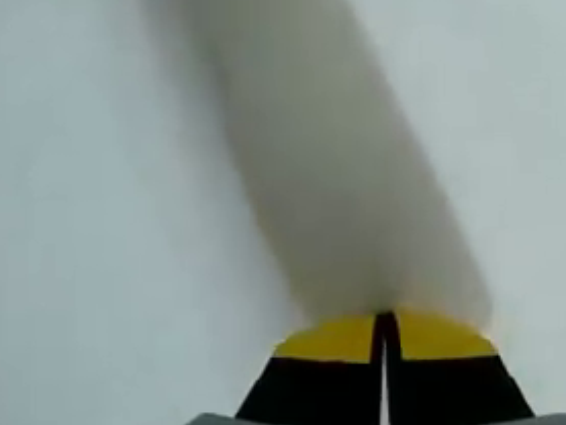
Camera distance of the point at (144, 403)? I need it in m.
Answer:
0.175 meters
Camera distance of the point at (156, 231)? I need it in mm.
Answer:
171 millimeters
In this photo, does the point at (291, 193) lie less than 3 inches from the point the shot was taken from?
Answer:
no
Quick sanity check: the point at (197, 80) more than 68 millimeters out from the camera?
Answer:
yes
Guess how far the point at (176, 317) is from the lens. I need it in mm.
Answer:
170 millimeters
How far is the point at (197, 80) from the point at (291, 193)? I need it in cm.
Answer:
5.9 centimeters
